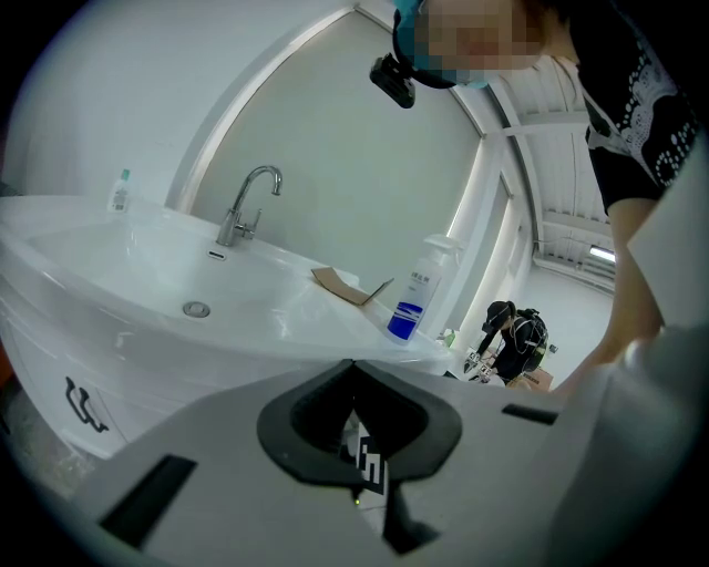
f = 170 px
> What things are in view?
A white sink with a metal faucet, a pump bottle, a small bottle, a piece of cardboard, a black gripper and two people are in view.
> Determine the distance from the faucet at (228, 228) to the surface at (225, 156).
38.7 centimeters
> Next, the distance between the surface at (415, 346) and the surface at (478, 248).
127.4 centimeters
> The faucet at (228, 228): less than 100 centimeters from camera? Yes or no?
yes
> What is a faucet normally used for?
It is used to turn a flow of water on and off.
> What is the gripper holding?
Nothing clearly visible
